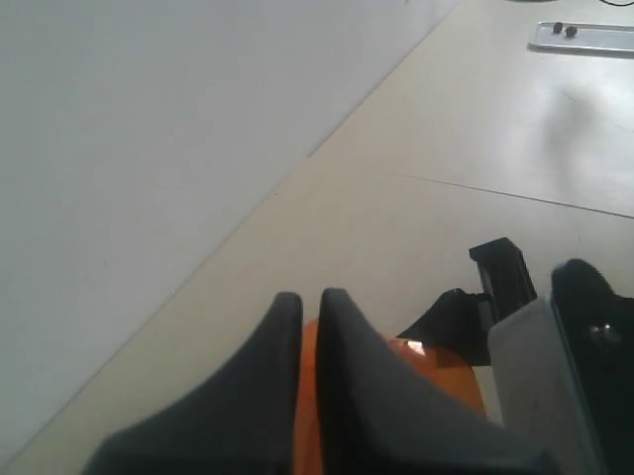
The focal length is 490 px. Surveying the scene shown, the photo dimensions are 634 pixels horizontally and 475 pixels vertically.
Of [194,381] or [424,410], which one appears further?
[194,381]

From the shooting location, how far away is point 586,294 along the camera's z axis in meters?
0.155

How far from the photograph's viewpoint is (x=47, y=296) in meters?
0.378

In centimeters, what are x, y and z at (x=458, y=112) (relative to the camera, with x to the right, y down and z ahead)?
(23.4, -16.9, 79.8)

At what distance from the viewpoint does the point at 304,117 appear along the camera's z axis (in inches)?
26.98

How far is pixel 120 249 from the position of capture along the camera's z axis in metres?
0.438

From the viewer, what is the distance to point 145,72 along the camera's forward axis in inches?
16.44

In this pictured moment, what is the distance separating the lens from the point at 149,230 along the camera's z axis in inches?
18.36

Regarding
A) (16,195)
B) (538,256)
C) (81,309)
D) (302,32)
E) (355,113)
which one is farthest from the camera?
(355,113)

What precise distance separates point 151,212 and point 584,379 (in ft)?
1.316

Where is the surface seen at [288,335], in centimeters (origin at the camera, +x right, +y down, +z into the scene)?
(-0.5, 2.3, 9.2)

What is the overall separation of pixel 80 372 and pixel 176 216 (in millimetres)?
166

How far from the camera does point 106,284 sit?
434mm

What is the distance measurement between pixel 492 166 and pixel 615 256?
20.1 cm

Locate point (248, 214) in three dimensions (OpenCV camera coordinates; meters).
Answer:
(-0.085, -0.002, 0.619)

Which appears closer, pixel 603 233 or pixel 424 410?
pixel 424 410

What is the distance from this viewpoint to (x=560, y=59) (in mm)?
918

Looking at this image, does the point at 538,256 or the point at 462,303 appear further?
the point at 538,256

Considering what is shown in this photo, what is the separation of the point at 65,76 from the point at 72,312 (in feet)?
0.621

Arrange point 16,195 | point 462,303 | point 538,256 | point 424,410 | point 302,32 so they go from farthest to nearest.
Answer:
point 302,32, point 538,256, point 16,195, point 462,303, point 424,410

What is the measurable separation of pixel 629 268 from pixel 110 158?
1.658 ft

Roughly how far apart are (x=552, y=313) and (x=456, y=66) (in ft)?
2.873

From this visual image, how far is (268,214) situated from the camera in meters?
0.634
